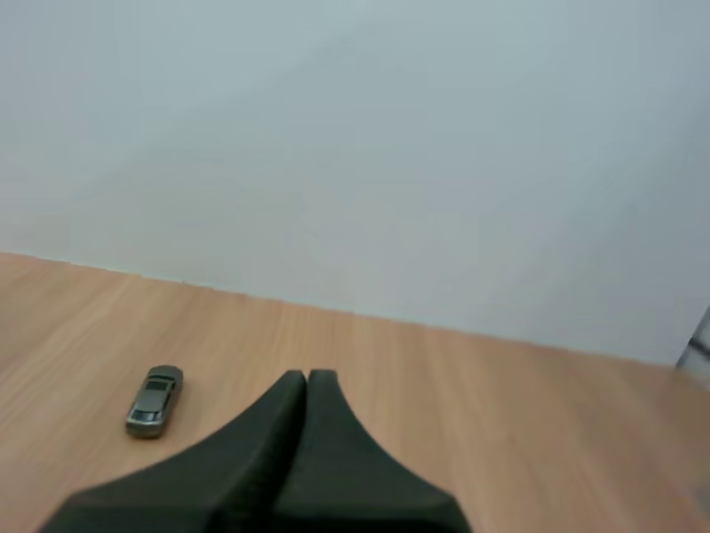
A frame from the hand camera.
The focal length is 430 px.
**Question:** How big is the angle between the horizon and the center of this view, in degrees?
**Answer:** ~23°.

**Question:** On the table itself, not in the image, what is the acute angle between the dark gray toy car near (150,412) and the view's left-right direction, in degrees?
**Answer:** ~85°.

